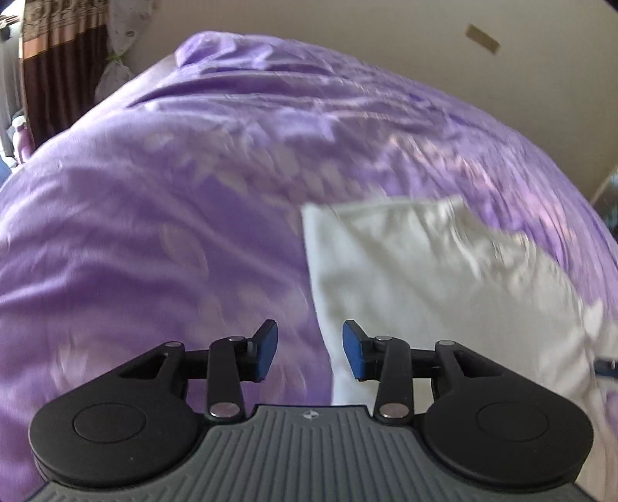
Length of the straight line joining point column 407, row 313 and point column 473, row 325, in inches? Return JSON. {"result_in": 3}
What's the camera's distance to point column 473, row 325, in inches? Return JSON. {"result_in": 10}
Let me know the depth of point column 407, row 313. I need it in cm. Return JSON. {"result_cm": 23}
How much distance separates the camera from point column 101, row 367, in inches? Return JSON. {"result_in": 5}
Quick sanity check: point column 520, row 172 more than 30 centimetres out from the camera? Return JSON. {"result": true}
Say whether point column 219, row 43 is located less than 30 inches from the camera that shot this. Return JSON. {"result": true}
